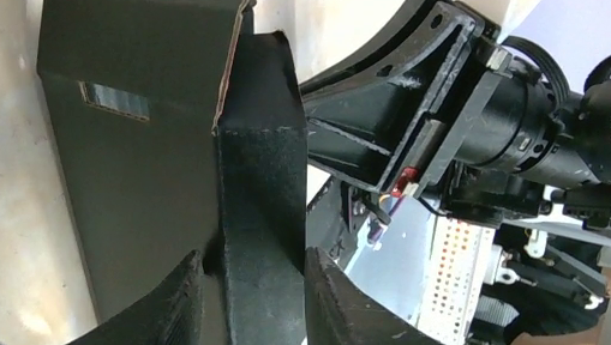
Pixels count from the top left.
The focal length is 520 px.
> So how far away from us is point (499, 264) in this picture?
58.2 inches
> Who's closer to the camera, point (251, 181) or point (406, 298)?
point (251, 181)
> Looking at this photo, what's the depth of point (225, 221)?
5.2 inches
> Tell me the distance between point (225, 221) and point (321, 76).
6.5 inches
> Depth order question: does point (321, 76) come after point (256, 218) going away from the camera? Answer yes or no.
yes
> How far is point (298, 131) from me, looking through this camera?
5.0 inches
